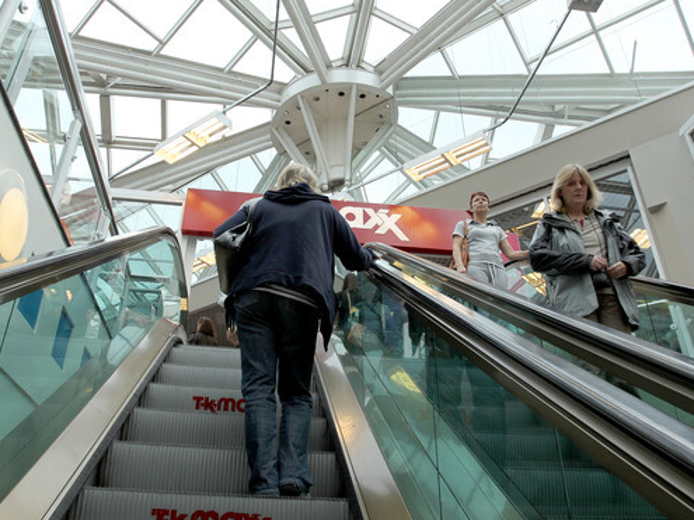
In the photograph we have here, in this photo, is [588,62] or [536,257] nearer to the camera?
[536,257]

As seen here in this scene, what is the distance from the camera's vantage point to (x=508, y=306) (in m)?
2.35

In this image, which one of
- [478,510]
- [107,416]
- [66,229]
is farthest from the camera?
[66,229]

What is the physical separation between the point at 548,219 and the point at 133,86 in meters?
14.9

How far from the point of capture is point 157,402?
399 cm

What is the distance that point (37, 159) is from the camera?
513cm

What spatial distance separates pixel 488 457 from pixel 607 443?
0.79 m

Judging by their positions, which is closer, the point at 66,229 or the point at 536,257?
the point at 536,257

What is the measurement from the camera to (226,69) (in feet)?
53.3

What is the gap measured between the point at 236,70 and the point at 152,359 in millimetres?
13036

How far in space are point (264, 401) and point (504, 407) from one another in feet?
4.50

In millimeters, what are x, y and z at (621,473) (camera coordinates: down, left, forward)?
(383, -493, 1208)

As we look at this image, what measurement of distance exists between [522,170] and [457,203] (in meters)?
1.69

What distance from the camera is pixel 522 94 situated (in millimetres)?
12904

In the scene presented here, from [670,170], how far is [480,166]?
3.81 m

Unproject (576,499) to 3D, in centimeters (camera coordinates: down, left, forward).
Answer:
(54, -51, 150)

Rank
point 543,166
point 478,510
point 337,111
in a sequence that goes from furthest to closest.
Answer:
point 337,111 → point 543,166 → point 478,510

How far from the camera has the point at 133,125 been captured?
724 inches

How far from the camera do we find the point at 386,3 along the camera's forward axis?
50.9 feet

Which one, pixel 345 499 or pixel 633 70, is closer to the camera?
pixel 345 499

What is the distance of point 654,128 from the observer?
10695 mm

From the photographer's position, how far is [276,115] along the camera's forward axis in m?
15.7

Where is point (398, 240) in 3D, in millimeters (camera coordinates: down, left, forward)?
(-337, -857, 11005)
